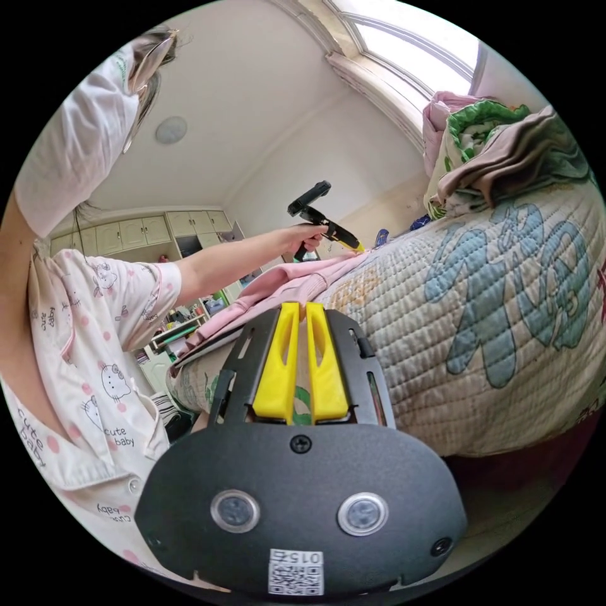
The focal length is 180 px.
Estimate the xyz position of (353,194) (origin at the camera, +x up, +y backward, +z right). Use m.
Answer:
(2.090, -2.840, 0.992)

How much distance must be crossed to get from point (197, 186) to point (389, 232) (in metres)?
4.308

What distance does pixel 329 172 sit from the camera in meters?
2.884

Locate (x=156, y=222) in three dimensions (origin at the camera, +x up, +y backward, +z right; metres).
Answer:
(1.934, -3.004, -3.330)

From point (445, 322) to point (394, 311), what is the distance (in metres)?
0.066

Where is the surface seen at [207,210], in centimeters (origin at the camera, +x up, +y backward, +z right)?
(262.3, -405.8, -253.4)

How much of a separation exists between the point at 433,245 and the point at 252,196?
4.827 meters

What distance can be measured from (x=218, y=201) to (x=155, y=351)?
4080 millimetres

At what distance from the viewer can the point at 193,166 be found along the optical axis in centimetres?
259.7

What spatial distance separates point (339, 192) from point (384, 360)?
3.622 m

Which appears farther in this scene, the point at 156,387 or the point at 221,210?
the point at 221,210

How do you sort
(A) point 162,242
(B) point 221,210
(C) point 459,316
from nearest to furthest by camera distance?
(C) point 459,316, (A) point 162,242, (B) point 221,210

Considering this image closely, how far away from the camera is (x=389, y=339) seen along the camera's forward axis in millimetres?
197

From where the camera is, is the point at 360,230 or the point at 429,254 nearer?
the point at 429,254

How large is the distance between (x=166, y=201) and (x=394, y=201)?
4825 millimetres

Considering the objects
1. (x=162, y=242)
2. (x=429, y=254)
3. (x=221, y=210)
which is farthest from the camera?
(x=221, y=210)

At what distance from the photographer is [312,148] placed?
2.795m

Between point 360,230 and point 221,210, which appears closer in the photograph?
point 360,230

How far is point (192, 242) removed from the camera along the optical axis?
3724mm

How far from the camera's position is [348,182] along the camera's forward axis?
2.808 meters

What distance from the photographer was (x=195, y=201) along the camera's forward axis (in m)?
3.622

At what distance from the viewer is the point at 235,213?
4.369 m

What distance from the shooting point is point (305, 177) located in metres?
3.155
